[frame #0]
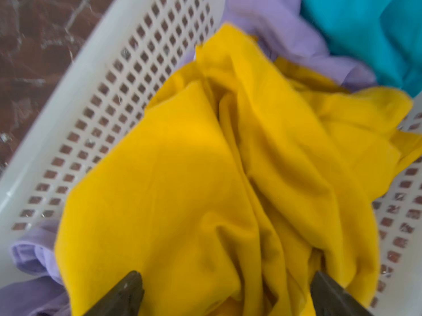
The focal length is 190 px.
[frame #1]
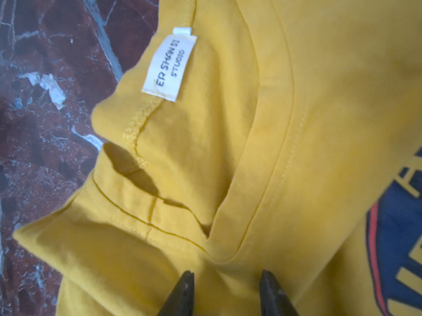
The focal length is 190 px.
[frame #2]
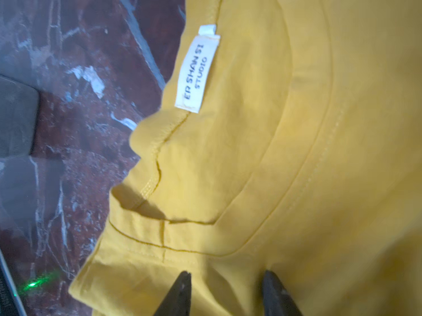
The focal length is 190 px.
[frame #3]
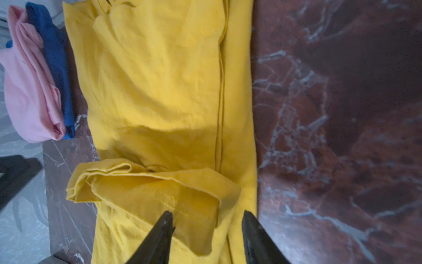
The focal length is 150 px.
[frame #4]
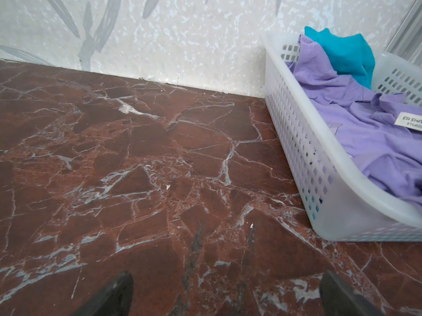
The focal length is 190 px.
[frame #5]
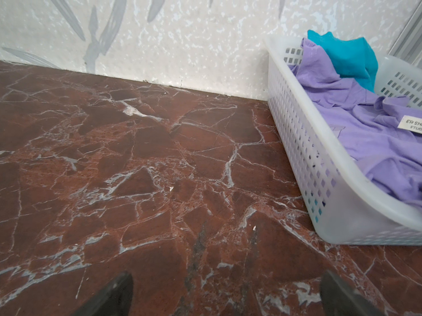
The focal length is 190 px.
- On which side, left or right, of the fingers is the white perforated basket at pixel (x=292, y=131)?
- right
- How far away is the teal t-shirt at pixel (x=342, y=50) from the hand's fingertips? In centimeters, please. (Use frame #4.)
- 38.2cm
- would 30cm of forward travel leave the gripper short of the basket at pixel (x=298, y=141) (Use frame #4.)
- nope
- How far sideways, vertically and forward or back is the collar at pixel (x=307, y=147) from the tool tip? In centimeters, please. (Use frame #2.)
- right: 3.8cm; up: 5.7cm; forward: 2.0cm
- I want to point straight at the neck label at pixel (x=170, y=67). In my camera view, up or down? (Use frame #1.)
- up
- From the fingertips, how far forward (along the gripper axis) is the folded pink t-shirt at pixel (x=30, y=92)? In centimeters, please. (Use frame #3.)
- 20.9cm
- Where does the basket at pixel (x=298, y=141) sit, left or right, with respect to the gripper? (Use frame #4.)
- right
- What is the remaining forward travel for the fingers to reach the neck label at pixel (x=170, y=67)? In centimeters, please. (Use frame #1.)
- 5.6cm
